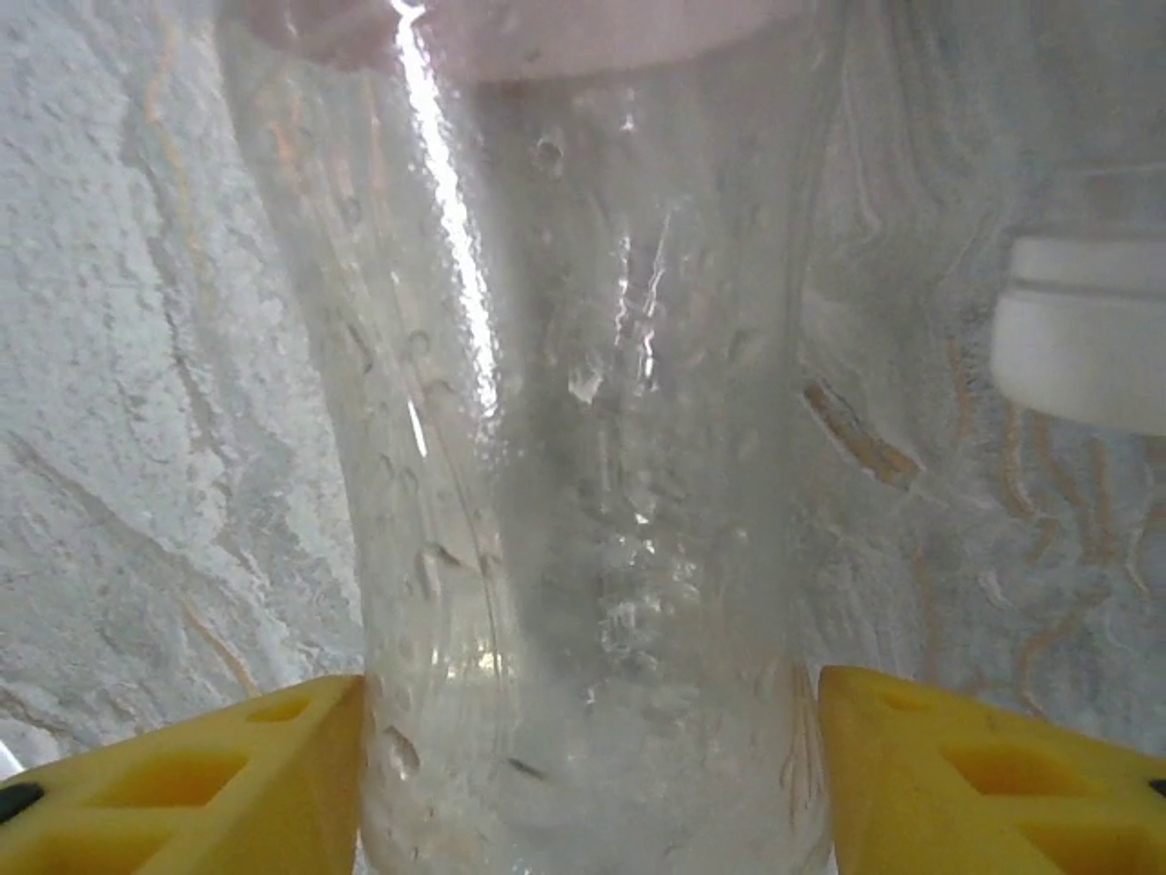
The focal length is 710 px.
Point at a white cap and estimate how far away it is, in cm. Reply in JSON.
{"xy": [1088, 345], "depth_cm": 7.0}
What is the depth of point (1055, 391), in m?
0.07
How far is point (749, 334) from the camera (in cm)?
11.0
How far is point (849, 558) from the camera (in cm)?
12.3
